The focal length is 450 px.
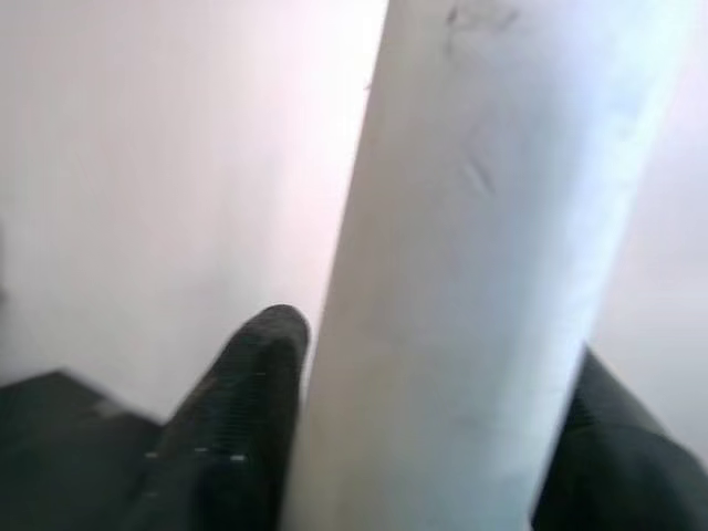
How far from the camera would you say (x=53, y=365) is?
758mm

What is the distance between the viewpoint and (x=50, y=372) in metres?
0.760

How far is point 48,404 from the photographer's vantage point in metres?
0.753

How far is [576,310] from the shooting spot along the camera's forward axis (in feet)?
0.188

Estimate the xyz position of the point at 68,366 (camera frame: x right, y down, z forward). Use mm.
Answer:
(-488, 171, 753)

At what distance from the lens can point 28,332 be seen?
754mm

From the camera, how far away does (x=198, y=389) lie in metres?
0.074

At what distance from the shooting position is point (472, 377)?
55mm

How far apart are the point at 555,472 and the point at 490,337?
0.079ft

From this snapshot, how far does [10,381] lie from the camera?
2.545 feet

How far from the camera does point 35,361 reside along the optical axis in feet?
2.495

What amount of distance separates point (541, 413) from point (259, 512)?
40 millimetres

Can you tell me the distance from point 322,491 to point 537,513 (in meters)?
0.030

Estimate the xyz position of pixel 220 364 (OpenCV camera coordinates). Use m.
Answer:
(-0.024, 0.017, 0.077)

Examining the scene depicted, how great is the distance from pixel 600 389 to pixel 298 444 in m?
0.044

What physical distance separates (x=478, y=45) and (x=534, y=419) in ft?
0.151

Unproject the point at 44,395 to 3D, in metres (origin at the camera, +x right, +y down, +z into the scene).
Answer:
(-0.528, 0.219, 0.754)
